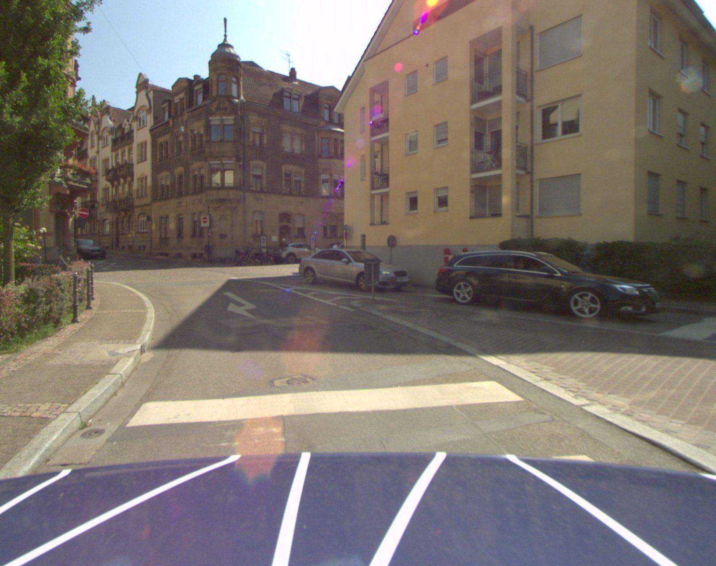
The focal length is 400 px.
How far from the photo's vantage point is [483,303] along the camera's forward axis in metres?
10.7

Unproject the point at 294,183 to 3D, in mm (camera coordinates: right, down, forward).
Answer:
(-5455, -8233, 32062)

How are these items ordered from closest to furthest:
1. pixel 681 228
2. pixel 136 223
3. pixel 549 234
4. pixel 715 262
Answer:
pixel 715 262
pixel 549 234
pixel 681 228
pixel 136 223

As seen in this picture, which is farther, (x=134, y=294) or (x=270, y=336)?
(x=134, y=294)

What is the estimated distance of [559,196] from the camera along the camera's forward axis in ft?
50.9

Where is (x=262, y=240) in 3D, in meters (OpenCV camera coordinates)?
(-7.02, -3.04, 27.69)

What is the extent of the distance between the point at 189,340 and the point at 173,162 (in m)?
30.1

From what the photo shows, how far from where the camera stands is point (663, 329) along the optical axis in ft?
29.7

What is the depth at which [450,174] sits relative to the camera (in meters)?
17.1

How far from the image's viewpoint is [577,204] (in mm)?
15097

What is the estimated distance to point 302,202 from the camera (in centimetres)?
3274

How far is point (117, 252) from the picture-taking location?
3627 centimetres

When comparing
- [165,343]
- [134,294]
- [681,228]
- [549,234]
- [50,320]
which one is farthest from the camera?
[681,228]

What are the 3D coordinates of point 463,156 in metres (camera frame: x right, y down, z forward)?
(4.16, -5.15, 16.61)

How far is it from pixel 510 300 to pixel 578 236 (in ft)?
22.7

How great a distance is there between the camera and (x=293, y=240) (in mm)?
32485

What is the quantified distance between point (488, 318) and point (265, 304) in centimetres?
566

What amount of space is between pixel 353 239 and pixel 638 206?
13.6 metres

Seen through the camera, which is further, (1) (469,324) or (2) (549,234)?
(2) (549,234)

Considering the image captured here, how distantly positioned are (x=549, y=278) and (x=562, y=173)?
25.5ft

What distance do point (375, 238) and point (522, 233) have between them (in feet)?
23.3

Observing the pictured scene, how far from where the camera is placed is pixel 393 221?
19.7m

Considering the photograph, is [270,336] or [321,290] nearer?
[270,336]
